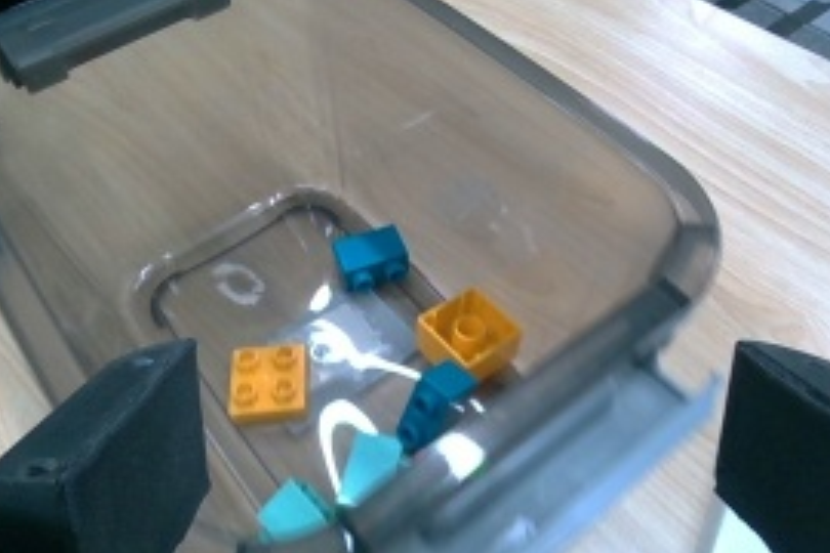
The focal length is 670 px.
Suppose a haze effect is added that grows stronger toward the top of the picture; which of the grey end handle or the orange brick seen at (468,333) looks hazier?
the orange brick
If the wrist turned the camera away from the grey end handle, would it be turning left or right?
left
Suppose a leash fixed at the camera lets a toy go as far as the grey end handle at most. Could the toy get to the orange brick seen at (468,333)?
no
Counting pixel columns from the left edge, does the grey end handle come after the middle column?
yes
